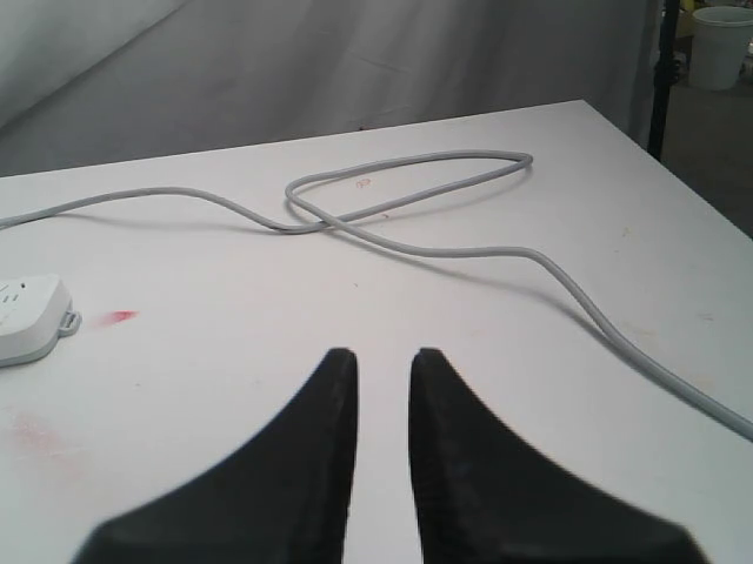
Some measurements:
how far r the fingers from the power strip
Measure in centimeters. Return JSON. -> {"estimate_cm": 35}
